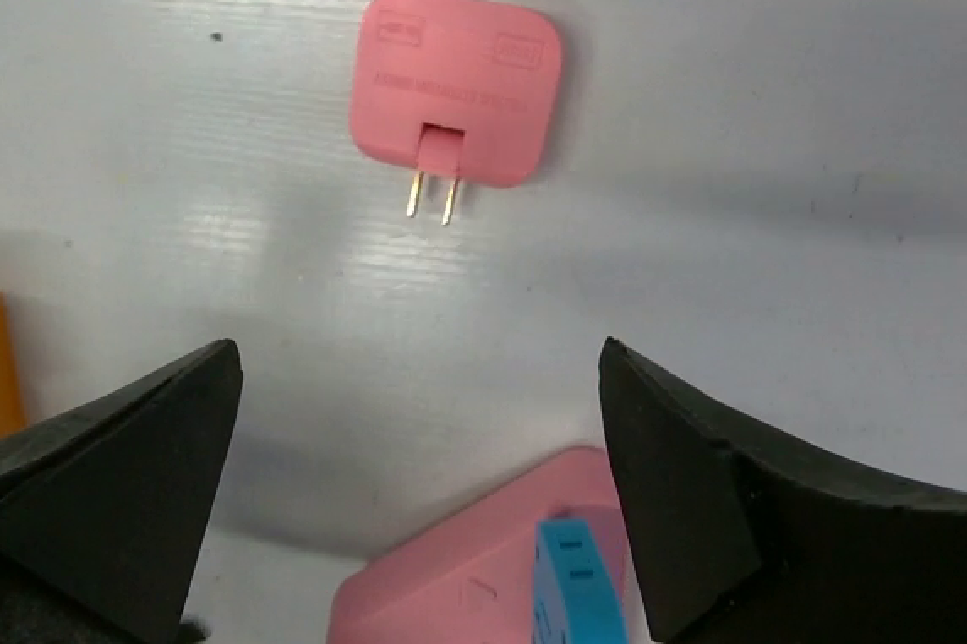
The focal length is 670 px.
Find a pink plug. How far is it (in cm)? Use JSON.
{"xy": [457, 75], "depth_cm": 21.0}
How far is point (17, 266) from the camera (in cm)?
29.4
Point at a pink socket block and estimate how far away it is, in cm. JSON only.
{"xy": [435, 612], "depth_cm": 25.1}
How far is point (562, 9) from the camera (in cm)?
21.0
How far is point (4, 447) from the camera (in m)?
0.090
